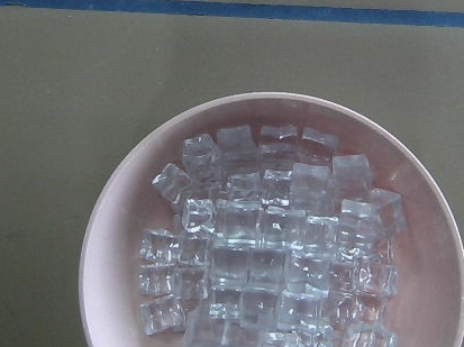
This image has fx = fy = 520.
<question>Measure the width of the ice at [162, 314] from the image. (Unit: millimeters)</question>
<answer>I'd put it at 25 mm.</answer>
